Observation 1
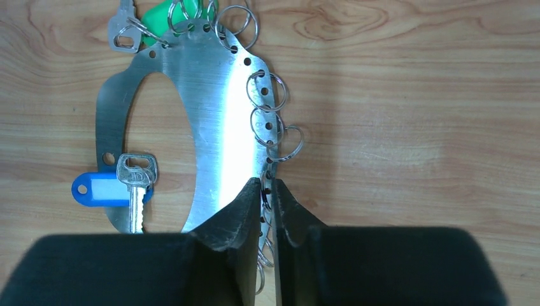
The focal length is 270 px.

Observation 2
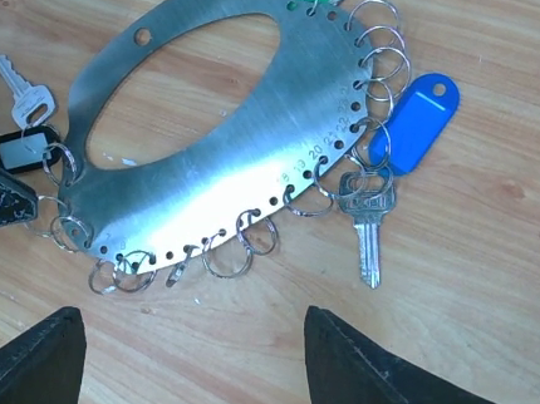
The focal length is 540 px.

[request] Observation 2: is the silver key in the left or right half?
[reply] left
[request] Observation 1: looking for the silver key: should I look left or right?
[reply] left
